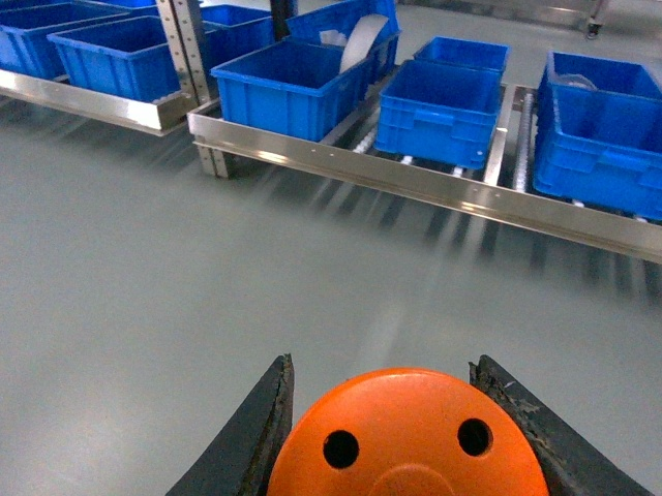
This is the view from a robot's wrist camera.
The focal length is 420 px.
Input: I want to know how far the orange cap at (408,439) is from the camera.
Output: approximately 6.7 centimetres
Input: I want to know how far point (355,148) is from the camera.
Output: approximately 130.7 centimetres
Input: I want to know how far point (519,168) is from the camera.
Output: approximately 121.5 centimetres
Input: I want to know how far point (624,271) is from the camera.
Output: approximately 136.3 centimetres
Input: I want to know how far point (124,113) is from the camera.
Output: approximately 139.5 centimetres
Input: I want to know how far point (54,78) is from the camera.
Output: approximately 152.0 centimetres
